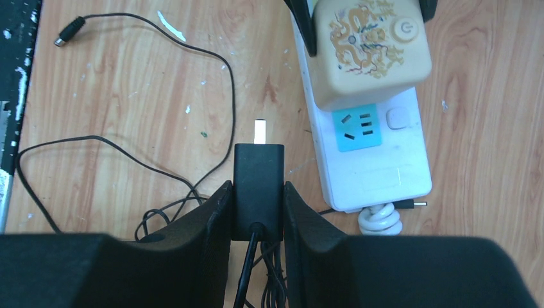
What is the distance between the camera and pixel (494, 132)?

23.5 cm.

Which one is farther, camera-wise: pixel (274, 228) or pixel (161, 36)?

Pixel (161, 36).

What's the distance to pixel (86, 71) from the camera position?

23.3 cm.

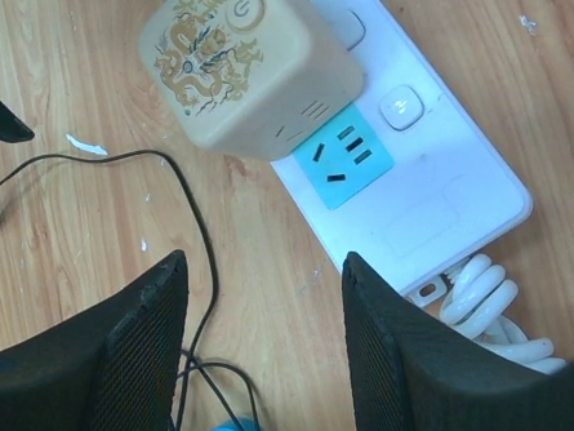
What is the distance between the camera and pixel (18, 198)?

34.7 cm.

Which one is farther, camera-wise: pixel (218, 79) or pixel (5, 314)?

Pixel (5, 314).

What's the distance to pixel (533, 216) from the camera position?

22.9 cm.

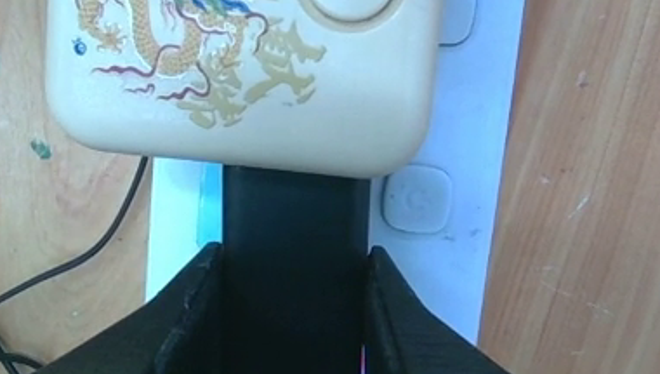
What is the distance between the camera and pixel (542, 63)?

19.1 cm.

Which one is farther, camera-wise: pixel (544, 96) or pixel (421, 263)?

Pixel (544, 96).

What's the distance to pixel (612, 100) from the camera position?

19.2 cm.

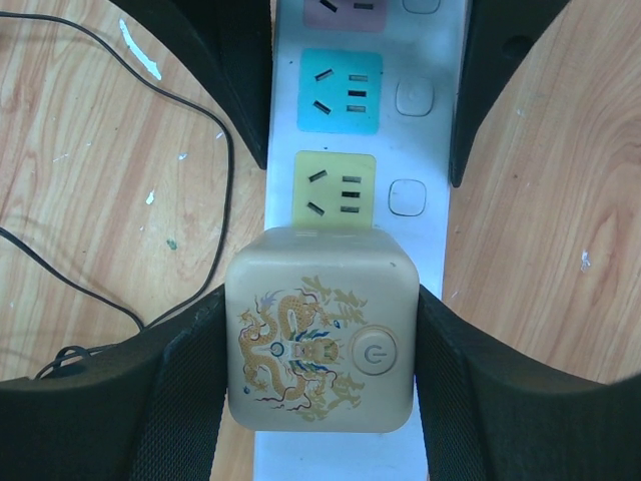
What is the distance between the camera and pixel (106, 177)?

21.9 cm.

Which one is farther, camera-wise: pixel (417, 96) or pixel (454, 211)?

Pixel (454, 211).

What's the distance to pixel (298, 194) from the camera position?

17.8 cm.

